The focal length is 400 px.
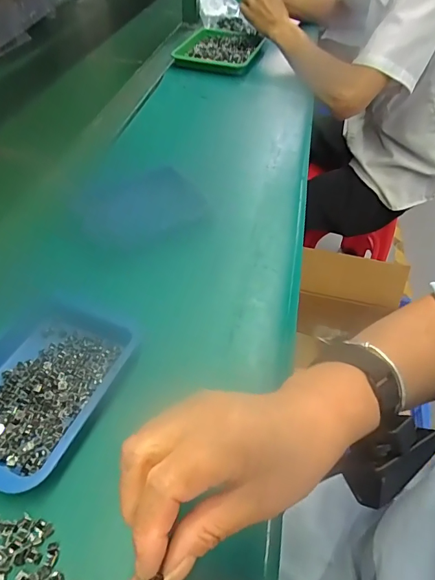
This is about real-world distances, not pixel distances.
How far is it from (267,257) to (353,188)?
68.6cm

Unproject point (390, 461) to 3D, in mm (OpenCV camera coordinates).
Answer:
(107, 106, 254)

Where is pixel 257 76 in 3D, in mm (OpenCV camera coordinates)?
(83, -440, 808)

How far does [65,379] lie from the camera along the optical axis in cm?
33.7

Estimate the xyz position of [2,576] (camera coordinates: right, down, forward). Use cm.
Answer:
(-13.3, 17.8, 25.1)

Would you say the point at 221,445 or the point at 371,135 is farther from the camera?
the point at 371,135

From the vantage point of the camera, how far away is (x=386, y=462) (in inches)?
10.01

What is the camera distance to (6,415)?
31.5 centimetres

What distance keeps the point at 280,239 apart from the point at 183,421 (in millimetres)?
318

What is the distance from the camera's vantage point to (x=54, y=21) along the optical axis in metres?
1.033

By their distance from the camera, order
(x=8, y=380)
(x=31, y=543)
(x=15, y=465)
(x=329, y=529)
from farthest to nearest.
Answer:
(x=329, y=529), (x=8, y=380), (x=15, y=465), (x=31, y=543)

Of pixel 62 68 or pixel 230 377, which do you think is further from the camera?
pixel 62 68

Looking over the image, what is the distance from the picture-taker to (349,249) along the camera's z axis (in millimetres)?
1604

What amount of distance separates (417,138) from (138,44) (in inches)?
32.43

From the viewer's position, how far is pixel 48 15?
40.14 inches

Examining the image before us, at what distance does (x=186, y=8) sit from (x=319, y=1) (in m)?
0.368

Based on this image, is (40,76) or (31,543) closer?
(31,543)

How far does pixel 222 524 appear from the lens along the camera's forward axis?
193 millimetres

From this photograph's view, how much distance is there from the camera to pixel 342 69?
0.768 m

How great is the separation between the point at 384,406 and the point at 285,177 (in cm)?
39.4

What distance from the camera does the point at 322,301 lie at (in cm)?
115.5

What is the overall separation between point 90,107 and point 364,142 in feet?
2.440

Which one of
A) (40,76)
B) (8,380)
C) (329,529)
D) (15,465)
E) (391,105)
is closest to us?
(15,465)
